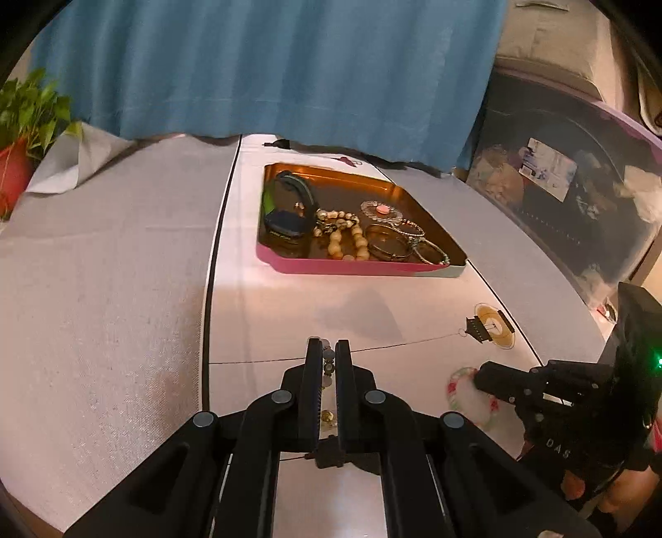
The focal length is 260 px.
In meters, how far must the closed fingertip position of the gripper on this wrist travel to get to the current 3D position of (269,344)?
0.058

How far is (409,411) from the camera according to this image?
7.1 centimetres

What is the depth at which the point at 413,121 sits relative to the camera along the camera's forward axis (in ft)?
1.599

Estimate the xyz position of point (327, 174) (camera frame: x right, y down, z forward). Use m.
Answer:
(-0.002, -0.188, 0.422)

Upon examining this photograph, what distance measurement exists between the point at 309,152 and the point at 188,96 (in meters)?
0.333

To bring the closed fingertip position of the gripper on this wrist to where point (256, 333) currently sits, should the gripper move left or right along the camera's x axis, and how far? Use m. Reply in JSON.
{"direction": "left", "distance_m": 0.051}

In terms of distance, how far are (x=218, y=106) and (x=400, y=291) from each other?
520 millimetres

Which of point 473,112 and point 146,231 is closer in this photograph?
point 146,231

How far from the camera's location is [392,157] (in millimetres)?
543

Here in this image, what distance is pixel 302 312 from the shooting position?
197 millimetres

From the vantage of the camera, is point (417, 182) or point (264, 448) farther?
point (417, 182)

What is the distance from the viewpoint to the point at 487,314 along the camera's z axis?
246 mm

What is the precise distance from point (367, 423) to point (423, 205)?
45.2 cm

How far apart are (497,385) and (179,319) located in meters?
0.246

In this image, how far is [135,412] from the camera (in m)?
0.106

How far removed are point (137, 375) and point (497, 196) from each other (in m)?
0.838

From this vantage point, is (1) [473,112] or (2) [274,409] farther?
(1) [473,112]

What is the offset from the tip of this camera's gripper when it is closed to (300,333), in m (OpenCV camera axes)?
(-0.021, 0.003, 0.052)

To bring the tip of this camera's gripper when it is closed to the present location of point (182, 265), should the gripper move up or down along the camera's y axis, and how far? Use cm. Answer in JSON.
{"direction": "up", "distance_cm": 4.8}

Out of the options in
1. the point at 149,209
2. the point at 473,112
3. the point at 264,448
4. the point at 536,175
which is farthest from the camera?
the point at 473,112

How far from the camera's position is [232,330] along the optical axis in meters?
0.170

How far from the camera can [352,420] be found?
0.236 ft

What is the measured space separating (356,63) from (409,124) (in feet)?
0.625

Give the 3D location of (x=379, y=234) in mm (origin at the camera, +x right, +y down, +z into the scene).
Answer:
(63, -57, 310)

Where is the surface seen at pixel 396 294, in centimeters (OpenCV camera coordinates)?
(6.5, 1.3, 23.7)

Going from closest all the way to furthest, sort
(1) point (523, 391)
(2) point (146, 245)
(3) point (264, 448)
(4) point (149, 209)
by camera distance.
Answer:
(3) point (264, 448)
(1) point (523, 391)
(2) point (146, 245)
(4) point (149, 209)

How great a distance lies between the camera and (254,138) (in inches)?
21.38
